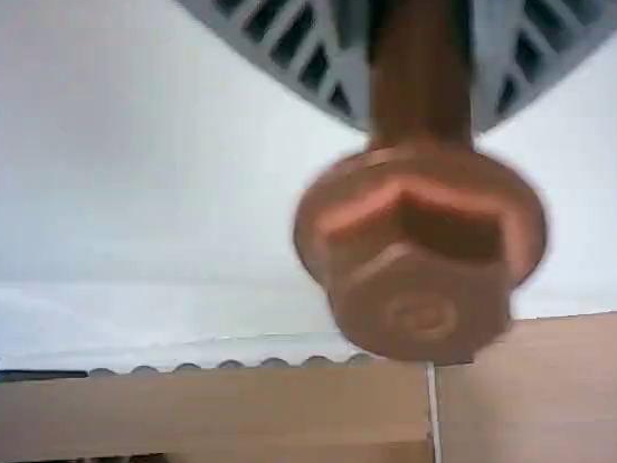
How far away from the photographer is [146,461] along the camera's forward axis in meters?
0.270

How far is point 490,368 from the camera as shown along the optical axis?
0.310m

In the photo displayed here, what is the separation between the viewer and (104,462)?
0.267 metres

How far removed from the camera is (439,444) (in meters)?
0.292

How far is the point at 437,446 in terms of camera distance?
0.291m
